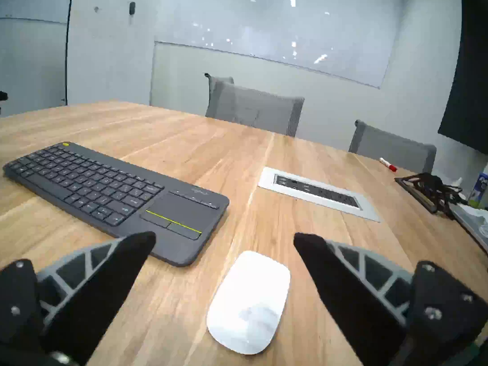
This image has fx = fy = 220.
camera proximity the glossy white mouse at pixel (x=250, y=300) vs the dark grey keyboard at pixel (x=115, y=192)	glossy white mouse
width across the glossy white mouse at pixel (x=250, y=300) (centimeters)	5.8
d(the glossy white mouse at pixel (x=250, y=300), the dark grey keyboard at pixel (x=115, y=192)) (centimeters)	21.4
